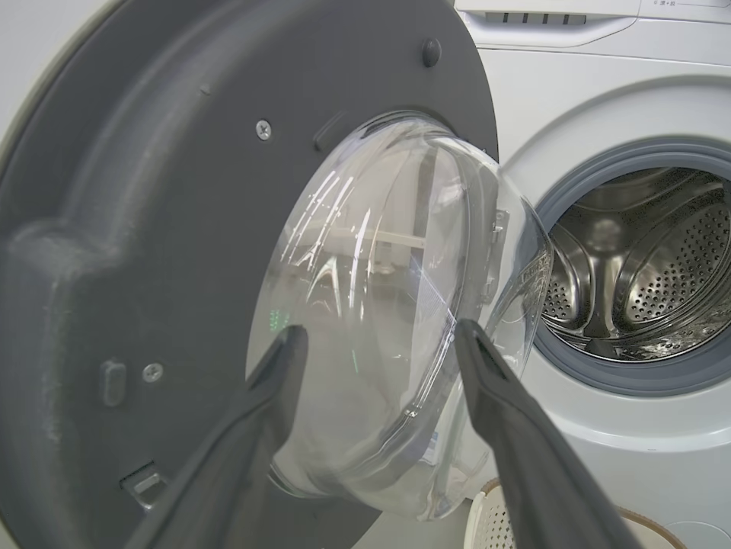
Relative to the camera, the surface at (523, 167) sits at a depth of 423 millimetres.
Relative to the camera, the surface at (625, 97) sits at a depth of 362 millimetres.
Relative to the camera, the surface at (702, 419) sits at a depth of 434 millimetres.
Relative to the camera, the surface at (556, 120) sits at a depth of 388 millimetres.
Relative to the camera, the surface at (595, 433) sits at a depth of 491 millimetres.
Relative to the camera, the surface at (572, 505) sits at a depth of 58 millimetres.
